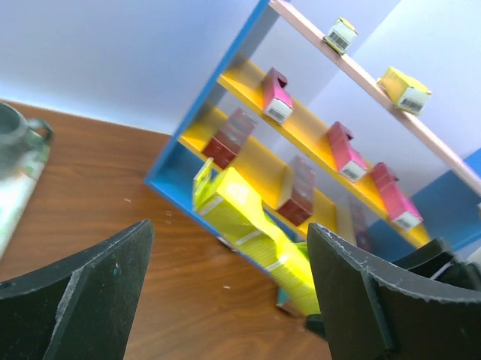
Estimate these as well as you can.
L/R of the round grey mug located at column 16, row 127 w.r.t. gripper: Left
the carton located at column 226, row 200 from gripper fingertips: 0.058 m
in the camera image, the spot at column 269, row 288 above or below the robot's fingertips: Below
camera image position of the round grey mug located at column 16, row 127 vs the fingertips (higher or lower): Higher
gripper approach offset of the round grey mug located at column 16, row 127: 0.247 m
